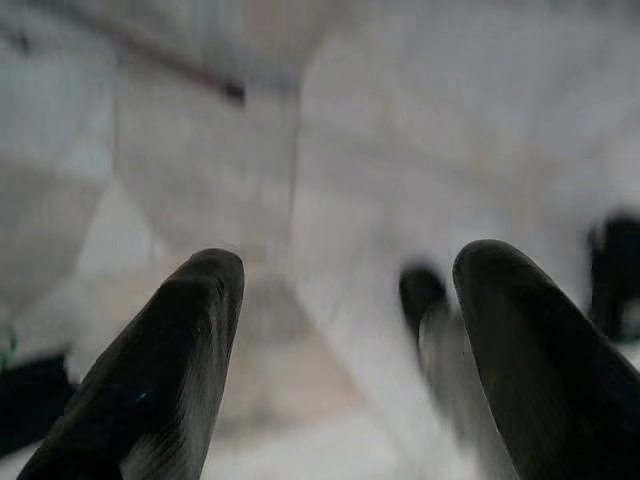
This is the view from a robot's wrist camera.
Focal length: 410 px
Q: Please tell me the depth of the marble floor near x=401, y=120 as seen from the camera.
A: 61.2cm
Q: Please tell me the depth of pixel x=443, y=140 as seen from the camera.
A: 60.4cm
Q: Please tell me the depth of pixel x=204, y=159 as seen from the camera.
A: 67.2cm
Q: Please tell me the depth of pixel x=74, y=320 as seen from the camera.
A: 81.6cm
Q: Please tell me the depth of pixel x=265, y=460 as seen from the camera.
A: 67.2cm
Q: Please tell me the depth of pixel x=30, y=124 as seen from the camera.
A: 83.3cm
